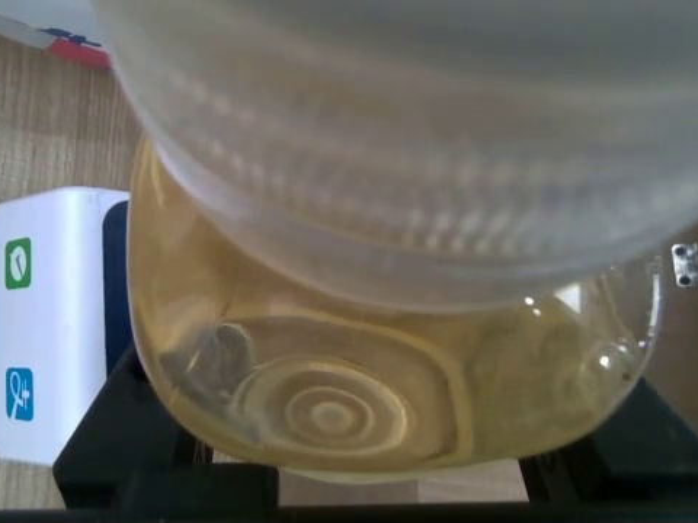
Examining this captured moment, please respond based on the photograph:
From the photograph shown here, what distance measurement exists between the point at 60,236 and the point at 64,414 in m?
0.060

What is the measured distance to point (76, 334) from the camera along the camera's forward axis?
0.151m

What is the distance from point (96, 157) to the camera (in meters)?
0.220

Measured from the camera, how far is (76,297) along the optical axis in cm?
15.2

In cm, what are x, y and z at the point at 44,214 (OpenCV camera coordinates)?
(-10.7, -1.7, 15.8)

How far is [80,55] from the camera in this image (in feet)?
0.633

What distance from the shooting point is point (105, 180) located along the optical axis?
223 millimetres

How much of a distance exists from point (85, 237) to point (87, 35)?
7.8 cm

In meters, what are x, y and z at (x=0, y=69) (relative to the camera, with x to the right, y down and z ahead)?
(-0.146, -0.081, 0.185)

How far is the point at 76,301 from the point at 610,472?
0.153 metres

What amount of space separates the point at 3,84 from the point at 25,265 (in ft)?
0.278

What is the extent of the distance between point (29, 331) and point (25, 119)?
0.097m

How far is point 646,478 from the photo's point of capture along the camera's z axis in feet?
0.226

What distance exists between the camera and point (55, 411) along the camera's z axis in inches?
5.88

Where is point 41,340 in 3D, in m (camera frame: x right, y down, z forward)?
(-0.105, 0.027, 0.154)

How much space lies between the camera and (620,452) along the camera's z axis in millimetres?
70

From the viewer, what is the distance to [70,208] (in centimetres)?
15.6

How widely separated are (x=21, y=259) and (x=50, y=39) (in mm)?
86
